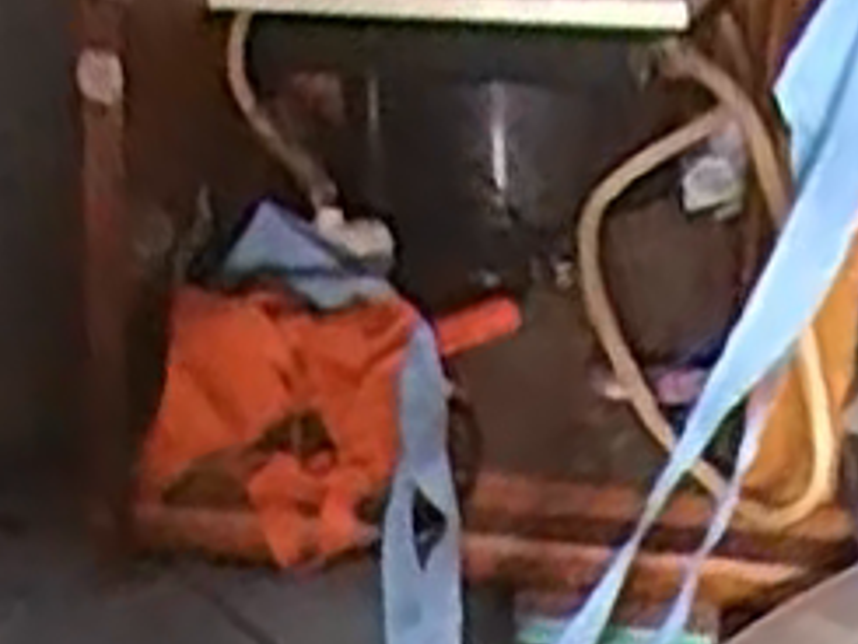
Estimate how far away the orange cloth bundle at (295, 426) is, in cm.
108.0
